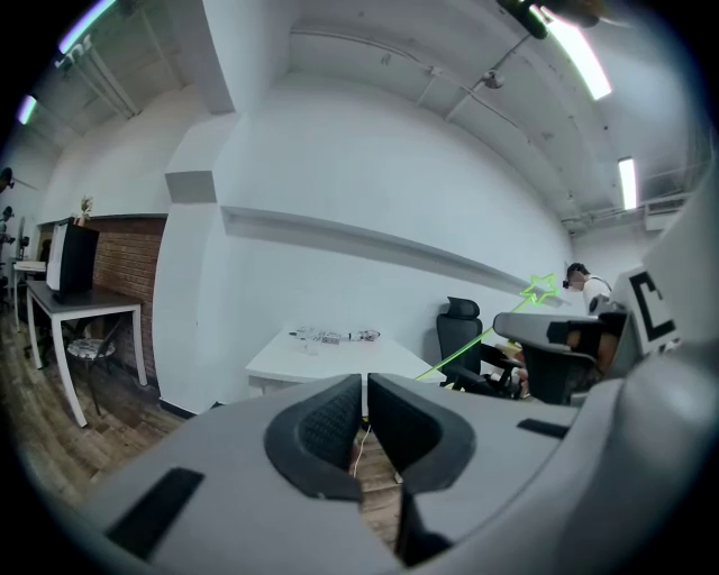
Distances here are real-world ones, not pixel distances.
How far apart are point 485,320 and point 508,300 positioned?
19.83 inches

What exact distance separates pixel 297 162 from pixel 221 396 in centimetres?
177.4

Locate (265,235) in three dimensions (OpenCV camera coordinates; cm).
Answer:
(-65.6, -35.8, 105.0)

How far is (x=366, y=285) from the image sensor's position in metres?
1.216

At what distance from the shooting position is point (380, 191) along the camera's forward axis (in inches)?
42.68

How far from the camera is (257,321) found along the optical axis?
3.363 feet

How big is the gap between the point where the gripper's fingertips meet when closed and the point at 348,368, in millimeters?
629

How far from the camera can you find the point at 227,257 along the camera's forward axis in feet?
3.213

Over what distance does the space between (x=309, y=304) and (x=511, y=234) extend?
7.139ft

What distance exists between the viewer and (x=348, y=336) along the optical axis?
1.073 meters

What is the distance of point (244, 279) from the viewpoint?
3.312ft

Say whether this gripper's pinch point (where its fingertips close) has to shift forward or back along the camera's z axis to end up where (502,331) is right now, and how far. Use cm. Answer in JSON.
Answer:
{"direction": "forward", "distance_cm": 3.6}

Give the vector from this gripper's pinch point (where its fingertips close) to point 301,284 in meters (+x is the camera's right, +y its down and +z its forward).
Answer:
(-0.408, -0.070, 0.995)

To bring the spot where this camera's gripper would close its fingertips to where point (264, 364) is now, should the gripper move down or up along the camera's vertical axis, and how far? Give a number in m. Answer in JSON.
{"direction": "down", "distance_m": 0.236}

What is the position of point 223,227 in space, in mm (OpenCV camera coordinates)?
(-919, -399, 911)

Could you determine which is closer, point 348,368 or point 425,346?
point 348,368

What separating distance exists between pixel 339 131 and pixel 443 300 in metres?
1.610

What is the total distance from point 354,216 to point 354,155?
498 millimetres

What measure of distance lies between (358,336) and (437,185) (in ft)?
4.385

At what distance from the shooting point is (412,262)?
4.317 ft

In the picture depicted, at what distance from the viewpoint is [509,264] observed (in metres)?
1.445

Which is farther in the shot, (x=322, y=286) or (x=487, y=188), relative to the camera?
(x=487, y=188)

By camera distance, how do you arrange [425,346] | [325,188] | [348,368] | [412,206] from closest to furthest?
[348,368] → [325,188] → [412,206] → [425,346]

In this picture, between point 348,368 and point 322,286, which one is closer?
point 348,368

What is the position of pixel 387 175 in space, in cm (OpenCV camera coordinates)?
(18.9, -81.5, 110.1)

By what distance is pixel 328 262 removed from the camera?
1.154 metres

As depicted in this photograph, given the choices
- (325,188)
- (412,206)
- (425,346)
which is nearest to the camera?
(325,188)
